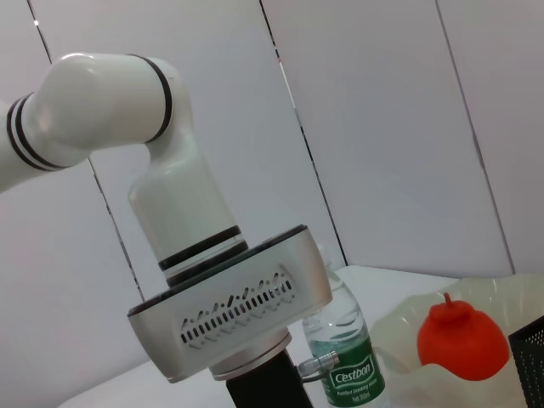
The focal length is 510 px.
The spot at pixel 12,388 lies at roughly 82.8 cm from the camera.
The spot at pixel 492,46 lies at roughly 63.4 cm from the camera.
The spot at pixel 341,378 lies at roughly 48.2 cm from the camera.
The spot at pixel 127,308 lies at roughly 90.4 cm from the camera.
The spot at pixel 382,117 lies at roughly 83.5 cm from the camera.
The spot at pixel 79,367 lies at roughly 86.9 cm from the camera.
